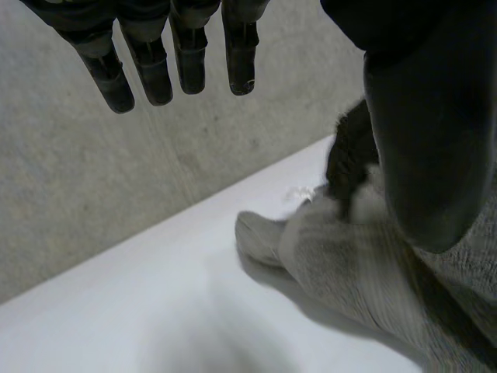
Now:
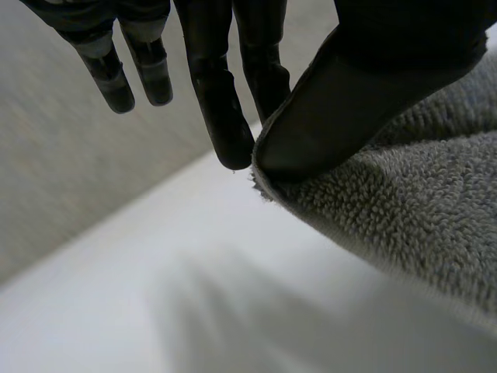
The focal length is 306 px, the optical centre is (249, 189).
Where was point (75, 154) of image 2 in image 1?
[64, 202]
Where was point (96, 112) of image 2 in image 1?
[88, 167]
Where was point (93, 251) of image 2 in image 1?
[64, 293]
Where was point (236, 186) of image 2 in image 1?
[197, 246]
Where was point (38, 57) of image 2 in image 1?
[45, 120]
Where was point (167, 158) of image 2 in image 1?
[147, 210]
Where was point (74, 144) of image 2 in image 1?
[65, 193]
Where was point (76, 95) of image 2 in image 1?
[73, 152]
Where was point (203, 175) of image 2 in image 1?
[175, 230]
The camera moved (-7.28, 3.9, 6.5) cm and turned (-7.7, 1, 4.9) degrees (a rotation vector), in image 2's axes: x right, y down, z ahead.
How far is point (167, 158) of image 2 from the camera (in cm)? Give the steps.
In image 1: (147, 210)
Lens distortion: small
Without the rotation = (147, 210) rotated by (7.7, -1, -4.9) degrees = (142, 178)
Shift in x = 142 − 167 = -25 px
Pixels from centre = 142 − 249 = -107 px
Depth = (focal length × move right − pixels from centre × move ahead) / shift = (306 × (-7.28) − (-107) × 6.5) / (-25) = (-2227.68 − (-695.5)) / (-25) = -1532.18 / (-25) = 61.3 cm
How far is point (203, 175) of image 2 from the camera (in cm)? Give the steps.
In image 1: (175, 230)
Lens distortion: small
Without the rotation = (175, 230) rotated by (7.7, -1, -4.9) degrees = (172, 195)
Shift in x = 172 − 203 = -31 px
Pixels from centre = 172 − 249 = -77 px
Depth = (focal length × move right − pixels from centre × move ahead) / shift = (306 × (-7.28) − (-77) × 6.5) / (-31) = (-2227.68 − (-500.5)) / (-31) = -1727.18 / (-31) = 55.7 cm
